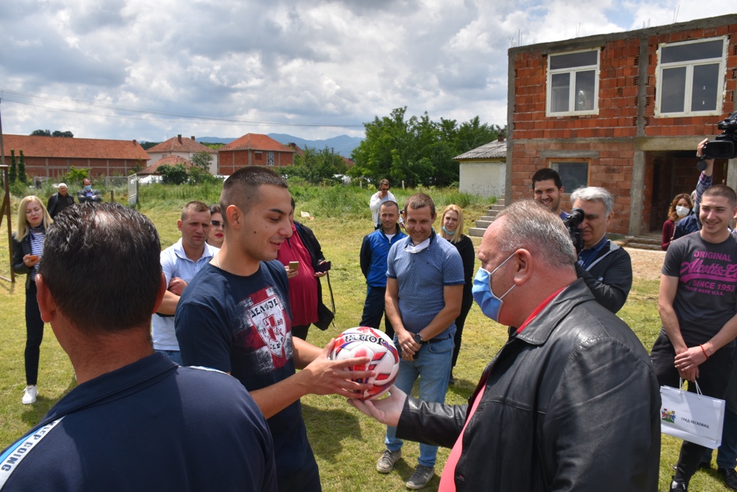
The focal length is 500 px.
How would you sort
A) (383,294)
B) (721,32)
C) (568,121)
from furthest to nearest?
(568,121), (721,32), (383,294)

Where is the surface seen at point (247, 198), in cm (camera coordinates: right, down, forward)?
(-61, -24, 254)

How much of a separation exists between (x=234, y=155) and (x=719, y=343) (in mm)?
79822

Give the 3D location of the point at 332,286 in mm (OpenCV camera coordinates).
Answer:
(-803, 891, 11023)

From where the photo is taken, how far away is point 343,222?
2033cm

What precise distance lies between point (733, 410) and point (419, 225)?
3077mm

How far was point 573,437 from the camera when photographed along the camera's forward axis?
1.43 m

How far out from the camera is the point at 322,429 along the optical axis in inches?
201

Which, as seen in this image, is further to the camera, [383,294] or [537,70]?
[537,70]

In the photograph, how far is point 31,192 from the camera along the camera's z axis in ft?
98.6

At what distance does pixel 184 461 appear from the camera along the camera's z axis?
1193 mm

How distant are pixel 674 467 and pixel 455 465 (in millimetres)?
3603

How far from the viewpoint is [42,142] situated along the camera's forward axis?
7044cm

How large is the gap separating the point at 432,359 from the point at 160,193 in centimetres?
2914

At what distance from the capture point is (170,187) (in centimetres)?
3228

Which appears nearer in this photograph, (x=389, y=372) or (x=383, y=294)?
(x=389, y=372)

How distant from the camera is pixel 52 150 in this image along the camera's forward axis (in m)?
70.1

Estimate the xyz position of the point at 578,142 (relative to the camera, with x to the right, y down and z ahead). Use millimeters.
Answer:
(7129, -3522, 16953)

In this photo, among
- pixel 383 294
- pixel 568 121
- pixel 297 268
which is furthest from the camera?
pixel 568 121

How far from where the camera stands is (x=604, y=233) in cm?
386

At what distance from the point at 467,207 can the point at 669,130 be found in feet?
28.8

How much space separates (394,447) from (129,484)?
366 centimetres
